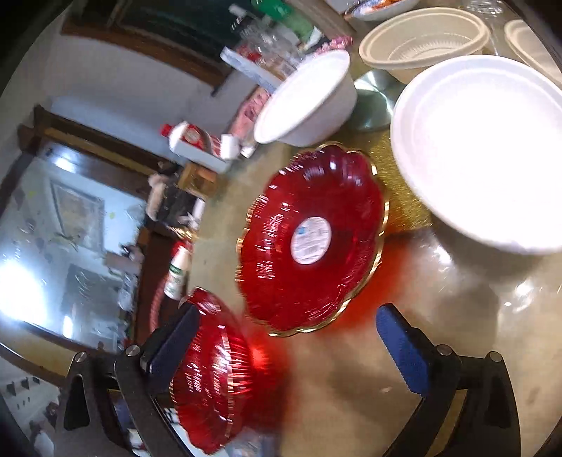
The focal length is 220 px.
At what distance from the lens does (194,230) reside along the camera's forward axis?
1.915 feet

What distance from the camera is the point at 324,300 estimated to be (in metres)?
0.146

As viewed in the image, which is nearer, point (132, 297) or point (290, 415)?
point (290, 415)

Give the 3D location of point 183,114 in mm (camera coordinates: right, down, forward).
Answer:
(-835, -1027, 1381)

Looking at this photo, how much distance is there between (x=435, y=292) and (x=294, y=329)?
10.4 centimetres

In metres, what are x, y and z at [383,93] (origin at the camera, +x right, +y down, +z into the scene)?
(0.106, -0.162, 0.178)

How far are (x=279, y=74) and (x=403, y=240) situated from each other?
386 mm

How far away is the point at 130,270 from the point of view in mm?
1062

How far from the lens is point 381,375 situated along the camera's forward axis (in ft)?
0.436

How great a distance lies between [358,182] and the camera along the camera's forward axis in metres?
0.143

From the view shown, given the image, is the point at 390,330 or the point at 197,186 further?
the point at 197,186

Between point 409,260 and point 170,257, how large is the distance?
1.377 m

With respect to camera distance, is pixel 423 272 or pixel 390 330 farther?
pixel 423 272

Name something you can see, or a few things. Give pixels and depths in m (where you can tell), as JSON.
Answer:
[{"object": "tilted white bowl", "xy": [305, 102], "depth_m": 0.251}, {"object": "large white bowl", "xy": [485, 150]}, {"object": "gold-rimmed red plate", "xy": [312, 239], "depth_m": 0.188}, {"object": "beige bowl", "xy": [424, 38]}]

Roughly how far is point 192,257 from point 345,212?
48.4 cm

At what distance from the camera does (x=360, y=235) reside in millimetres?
146

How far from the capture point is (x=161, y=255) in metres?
1.203

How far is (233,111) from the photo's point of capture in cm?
142.7
